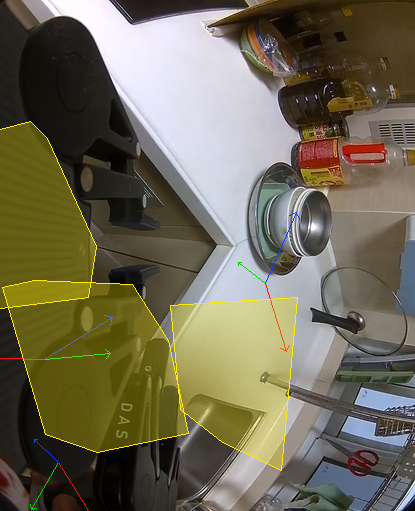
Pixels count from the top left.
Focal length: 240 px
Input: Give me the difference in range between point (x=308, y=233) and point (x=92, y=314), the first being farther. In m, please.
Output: about 0.356 m
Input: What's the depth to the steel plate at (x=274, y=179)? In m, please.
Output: about 0.423 m
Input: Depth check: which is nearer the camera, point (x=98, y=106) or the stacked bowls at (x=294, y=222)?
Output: point (x=98, y=106)
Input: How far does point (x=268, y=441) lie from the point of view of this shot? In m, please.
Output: about 0.587 m
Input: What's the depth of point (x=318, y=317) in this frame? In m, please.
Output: about 0.659 m
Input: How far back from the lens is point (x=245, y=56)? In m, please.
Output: about 0.379 m
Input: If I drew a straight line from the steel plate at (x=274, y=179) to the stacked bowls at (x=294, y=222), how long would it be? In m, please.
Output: about 0.110 m
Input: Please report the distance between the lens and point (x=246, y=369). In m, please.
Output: about 0.459 m
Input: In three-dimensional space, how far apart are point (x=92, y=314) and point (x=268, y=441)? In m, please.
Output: about 0.840 m
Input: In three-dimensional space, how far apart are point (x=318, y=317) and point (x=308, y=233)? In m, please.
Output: about 0.370 m
